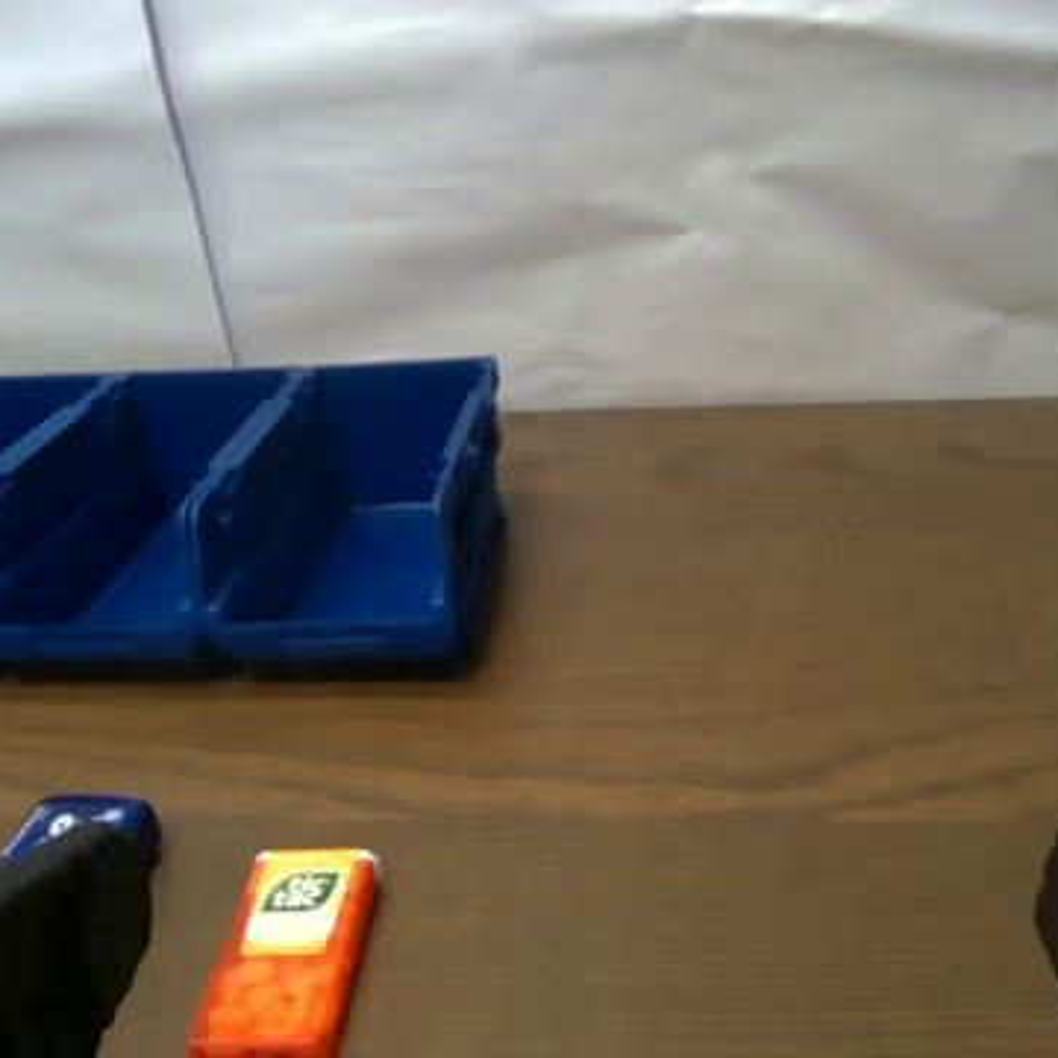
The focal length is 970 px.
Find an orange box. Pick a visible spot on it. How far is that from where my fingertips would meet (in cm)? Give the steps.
Where the fingertips would meet: at (606, 834), depth: about 9.9 cm
Orange box: at (271, 1012), depth: about 25.5 cm
Forward = object depth - fingertip depth = 25.5 - 9.9 = 15.6 cm
Right of the fingertips: about -8.9 cm
Down from the fingertips: about 9.6 cm
Total distance = sqrt(forward^2 + right^2 + down^2) = sqrt(15.6^2 + (-8.9)^2 + 9.6^2) = 20.4 cm
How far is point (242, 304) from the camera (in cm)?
55.5
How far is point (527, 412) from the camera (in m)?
0.609
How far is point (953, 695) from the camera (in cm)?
36.7
